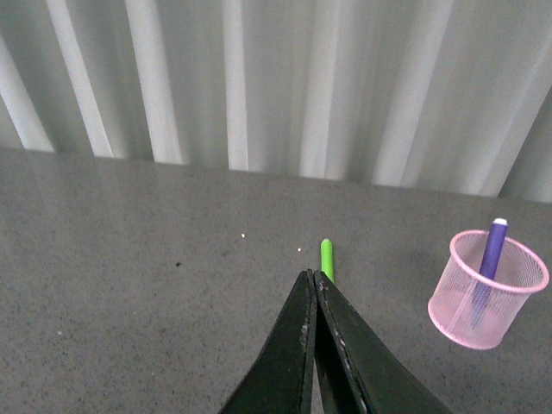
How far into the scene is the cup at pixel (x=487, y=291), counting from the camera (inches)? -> Estimated at 12.8 in.
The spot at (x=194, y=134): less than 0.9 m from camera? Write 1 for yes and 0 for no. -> 1
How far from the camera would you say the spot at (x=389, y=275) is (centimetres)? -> Close to 45.4 cm.
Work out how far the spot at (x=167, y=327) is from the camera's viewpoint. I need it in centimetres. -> The depth is 37.2 cm.
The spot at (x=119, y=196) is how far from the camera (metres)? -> 0.594 m from the camera.
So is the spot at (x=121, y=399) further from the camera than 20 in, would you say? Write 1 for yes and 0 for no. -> 0
